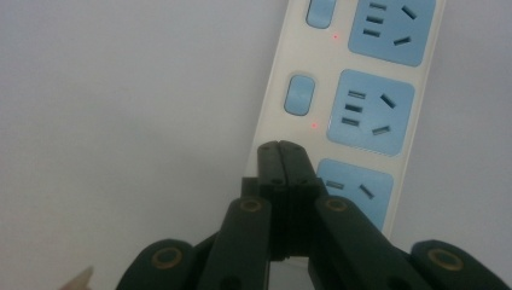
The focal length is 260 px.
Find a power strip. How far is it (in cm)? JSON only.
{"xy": [364, 91], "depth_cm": 11.9}
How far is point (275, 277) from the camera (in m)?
0.148
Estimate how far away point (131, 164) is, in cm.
15.2
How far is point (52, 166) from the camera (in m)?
0.154
